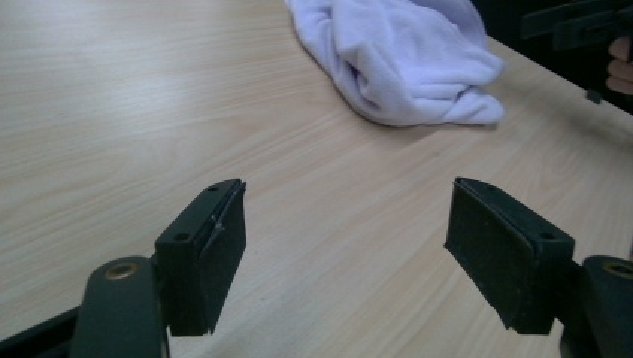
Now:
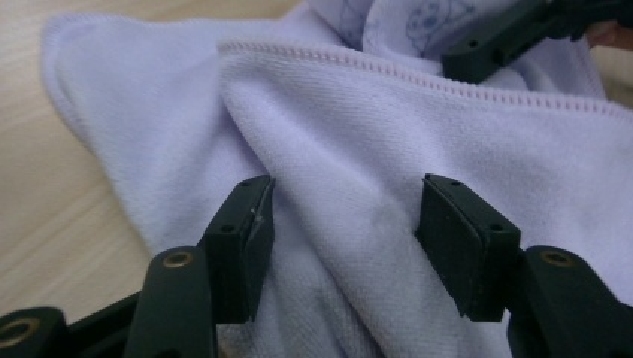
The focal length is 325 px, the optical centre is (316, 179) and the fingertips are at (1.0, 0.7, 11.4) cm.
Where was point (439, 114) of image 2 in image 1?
[481, 114]
